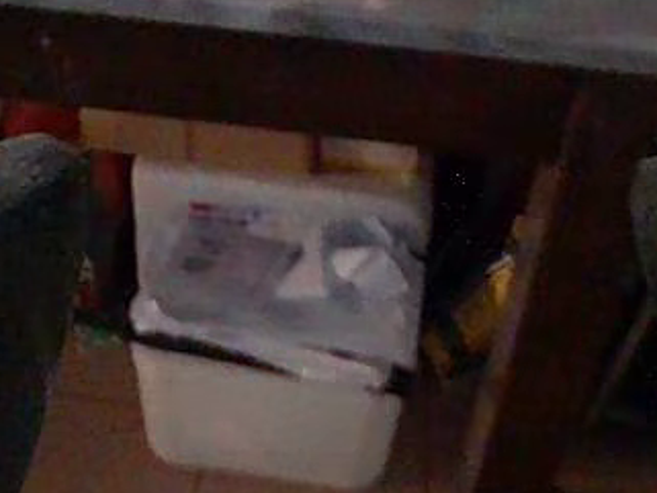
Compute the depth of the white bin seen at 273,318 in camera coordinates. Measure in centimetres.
92.4
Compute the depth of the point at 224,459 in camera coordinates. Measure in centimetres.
107.4
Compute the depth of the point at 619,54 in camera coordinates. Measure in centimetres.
44.1
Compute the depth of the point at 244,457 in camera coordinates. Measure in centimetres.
106.5
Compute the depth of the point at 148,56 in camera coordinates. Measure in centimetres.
47.8
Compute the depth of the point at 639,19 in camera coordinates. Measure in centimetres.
46.5
